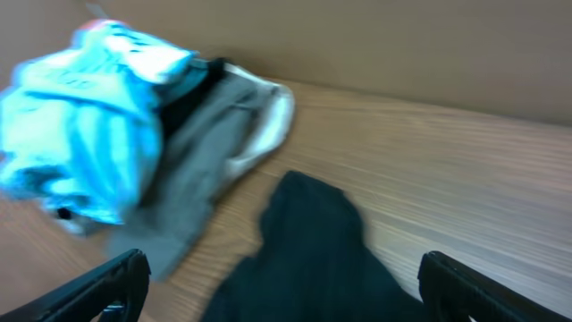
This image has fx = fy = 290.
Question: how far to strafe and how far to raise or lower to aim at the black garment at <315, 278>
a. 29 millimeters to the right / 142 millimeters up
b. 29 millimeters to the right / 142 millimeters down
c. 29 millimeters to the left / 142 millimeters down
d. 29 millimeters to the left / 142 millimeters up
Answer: b. 29 millimeters to the right / 142 millimeters down

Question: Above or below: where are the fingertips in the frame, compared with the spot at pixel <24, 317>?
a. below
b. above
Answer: b. above

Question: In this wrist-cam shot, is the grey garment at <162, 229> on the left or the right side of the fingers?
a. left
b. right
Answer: a. left

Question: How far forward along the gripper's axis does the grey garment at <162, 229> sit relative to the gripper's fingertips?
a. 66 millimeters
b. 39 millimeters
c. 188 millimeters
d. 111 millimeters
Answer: c. 188 millimeters

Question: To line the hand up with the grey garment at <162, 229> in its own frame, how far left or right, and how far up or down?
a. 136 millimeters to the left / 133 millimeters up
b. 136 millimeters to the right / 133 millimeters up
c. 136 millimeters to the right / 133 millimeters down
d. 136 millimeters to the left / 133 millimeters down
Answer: d. 136 millimeters to the left / 133 millimeters down

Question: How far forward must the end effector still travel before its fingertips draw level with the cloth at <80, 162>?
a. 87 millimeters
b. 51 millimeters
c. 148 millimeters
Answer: c. 148 millimeters

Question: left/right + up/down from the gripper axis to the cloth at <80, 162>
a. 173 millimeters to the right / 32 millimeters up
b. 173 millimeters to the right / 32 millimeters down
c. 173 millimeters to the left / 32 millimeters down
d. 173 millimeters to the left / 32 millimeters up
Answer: c. 173 millimeters to the left / 32 millimeters down

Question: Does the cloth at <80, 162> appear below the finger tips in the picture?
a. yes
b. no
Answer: b. no

